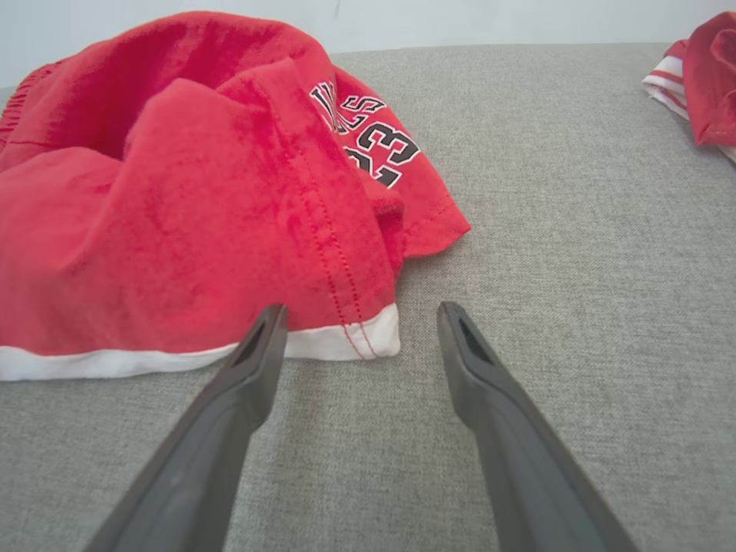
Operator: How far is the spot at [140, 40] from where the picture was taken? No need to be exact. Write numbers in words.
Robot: sixteen centimetres
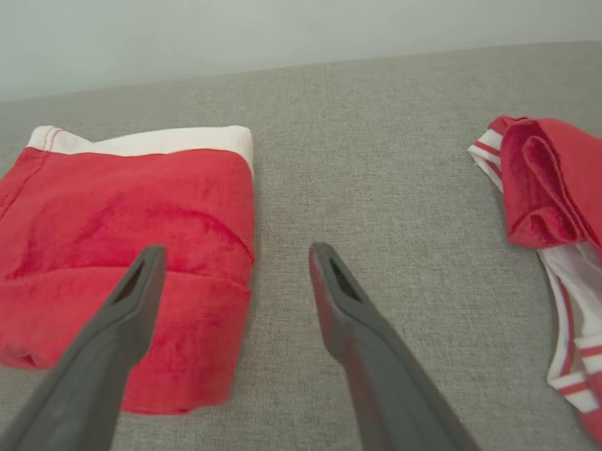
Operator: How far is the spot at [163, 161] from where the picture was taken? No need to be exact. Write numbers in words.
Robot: twenty centimetres
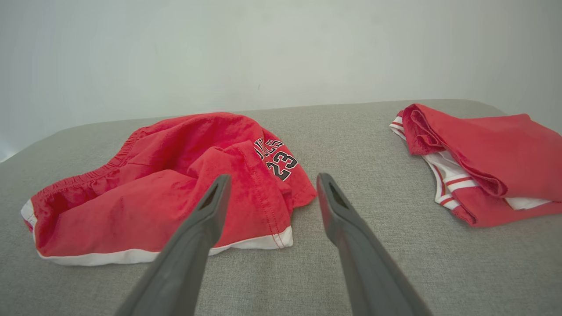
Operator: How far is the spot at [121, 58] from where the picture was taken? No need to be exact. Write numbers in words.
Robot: sixty centimetres
